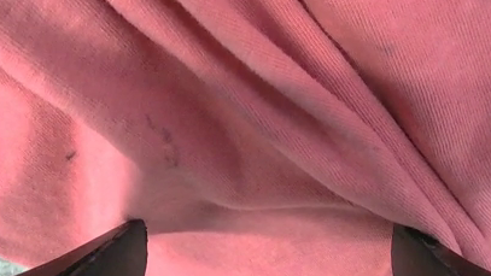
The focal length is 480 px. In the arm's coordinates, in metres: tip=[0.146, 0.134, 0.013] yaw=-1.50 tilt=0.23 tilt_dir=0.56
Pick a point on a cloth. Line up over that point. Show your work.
Cloth: pixel (275, 74)
Spot straight below the gripper: (266, 231)
Offset right in the image ≈ 0.005 m
Offset up in the image ≈ 0.060 m
Image right, in the arm's axes = (cos(yaw), sin(yaw)) = (cos(-1.50), sin(-1.50)) = (0.071, -0.997)
Image up, in the arm's axes = (-sin(yaw), cos(yaw)) = (0.997, 0.071)
Move = offset right × image right + offset up × image up = 0.005 × (0.071, -0.997) + 0.060 × (0.997, 0.071) = (0.060, -0.001) m
Target = tip + move = (0.146, 0.134) + (0.060, -0.001) = (0.206, 0.133) m
Distance to move = √(0.060² + (-0.001)²) = 0.060 m
Lined up to begin with (within 0.02 m)? 0.060 ≥ 0.02, so no
